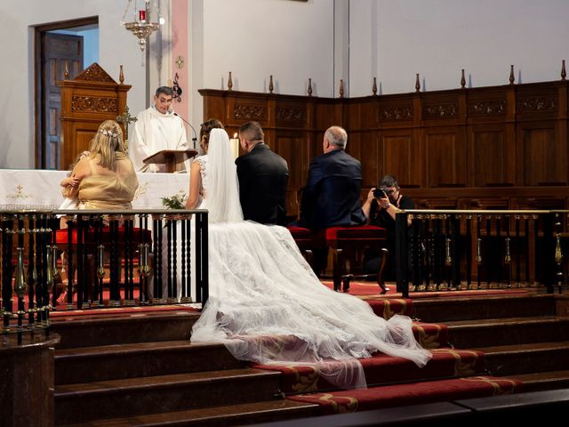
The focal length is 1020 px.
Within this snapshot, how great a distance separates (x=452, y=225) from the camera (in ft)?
28.1

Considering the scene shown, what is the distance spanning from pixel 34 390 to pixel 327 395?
197cm

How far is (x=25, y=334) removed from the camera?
5.77 meters

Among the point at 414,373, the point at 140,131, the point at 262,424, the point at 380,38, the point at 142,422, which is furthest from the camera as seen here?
the point at 380,38

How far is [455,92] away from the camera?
13.0 meters

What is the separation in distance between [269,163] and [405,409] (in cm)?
565

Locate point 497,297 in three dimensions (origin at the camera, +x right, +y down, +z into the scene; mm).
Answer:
(1752, 691, 8430)

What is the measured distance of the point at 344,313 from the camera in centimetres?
732

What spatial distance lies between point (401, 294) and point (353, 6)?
685 centimetres

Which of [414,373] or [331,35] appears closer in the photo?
[414,373]

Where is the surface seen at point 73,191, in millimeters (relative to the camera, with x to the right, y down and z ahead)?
(-1606, -166, 7793)

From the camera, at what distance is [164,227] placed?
7.39 m

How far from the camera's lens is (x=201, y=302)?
7.24m

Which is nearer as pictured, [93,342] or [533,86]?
[93,342]

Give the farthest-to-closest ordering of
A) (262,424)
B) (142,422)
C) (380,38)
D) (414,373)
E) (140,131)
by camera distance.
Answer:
(380,38), (140,131), (414,373), (142,422), (262,424)

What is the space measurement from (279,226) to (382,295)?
1.07m

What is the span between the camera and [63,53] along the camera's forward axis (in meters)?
14.2

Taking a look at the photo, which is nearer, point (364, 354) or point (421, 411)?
point (421, 411)

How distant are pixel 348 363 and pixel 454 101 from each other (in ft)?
22.6

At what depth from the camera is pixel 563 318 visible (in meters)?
8.43

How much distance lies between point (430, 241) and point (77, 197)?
2.98m

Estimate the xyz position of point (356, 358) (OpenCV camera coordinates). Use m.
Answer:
(0.49, 0.99, 7.00)

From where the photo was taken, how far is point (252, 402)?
657 centimetres
